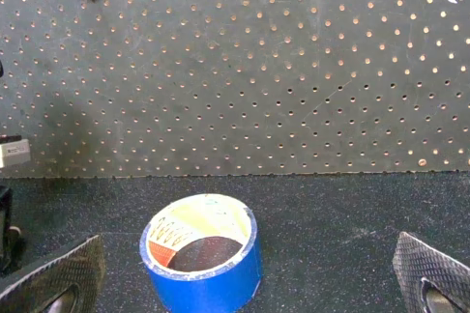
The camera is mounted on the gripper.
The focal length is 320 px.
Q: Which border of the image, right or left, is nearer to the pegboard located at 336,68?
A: Right
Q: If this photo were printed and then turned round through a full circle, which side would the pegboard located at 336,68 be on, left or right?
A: Right
